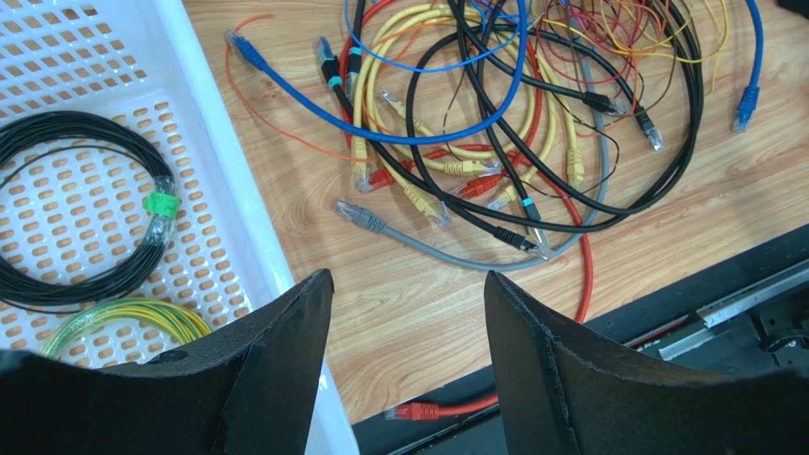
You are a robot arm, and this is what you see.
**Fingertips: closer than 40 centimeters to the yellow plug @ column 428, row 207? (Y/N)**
Y

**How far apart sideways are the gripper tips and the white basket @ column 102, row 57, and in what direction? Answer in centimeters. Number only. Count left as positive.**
21.3

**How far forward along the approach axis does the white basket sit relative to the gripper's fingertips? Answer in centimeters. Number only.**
18.8

